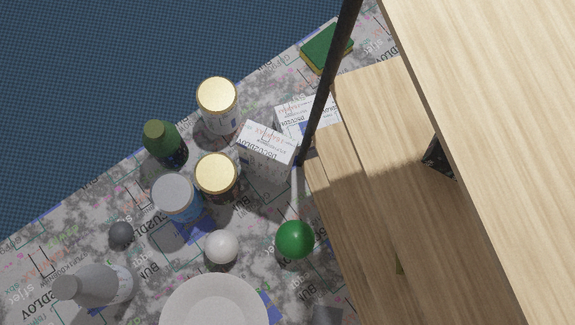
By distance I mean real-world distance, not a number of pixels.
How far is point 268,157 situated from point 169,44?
115.5 cm

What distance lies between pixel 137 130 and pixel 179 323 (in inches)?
38.12

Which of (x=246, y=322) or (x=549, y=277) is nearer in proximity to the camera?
(x=549, y=277)

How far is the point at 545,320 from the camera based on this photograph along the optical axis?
258 millimetres

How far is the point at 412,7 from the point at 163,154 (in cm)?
51.8

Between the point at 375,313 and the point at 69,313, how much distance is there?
1.657 feet

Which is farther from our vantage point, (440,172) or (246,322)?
(246,322)

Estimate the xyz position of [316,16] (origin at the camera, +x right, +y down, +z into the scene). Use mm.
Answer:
(106, -539, 1732)

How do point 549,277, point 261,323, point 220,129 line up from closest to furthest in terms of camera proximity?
point 549,277 < point 261,323 < point 220,129

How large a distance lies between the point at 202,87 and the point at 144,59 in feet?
3.34

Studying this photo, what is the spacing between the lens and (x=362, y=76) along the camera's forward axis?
0.49m

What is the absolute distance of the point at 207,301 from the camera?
30.70 inches

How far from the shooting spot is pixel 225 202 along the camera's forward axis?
31.18 inches

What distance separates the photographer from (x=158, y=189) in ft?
2.30

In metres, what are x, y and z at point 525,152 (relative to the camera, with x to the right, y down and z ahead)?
(0.142, -0.006, 0.280)

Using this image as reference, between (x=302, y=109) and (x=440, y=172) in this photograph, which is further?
(x=302, y=109)

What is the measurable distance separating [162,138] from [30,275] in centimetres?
33.4

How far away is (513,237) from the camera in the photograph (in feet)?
0.88

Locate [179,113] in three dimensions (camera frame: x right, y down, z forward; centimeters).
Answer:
(-37.3, -16.9, 161.8)

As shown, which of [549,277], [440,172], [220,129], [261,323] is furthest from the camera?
[220,129]

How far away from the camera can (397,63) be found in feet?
1.61

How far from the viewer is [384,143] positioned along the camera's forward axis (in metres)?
0.47

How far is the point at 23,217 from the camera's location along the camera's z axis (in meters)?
1.51
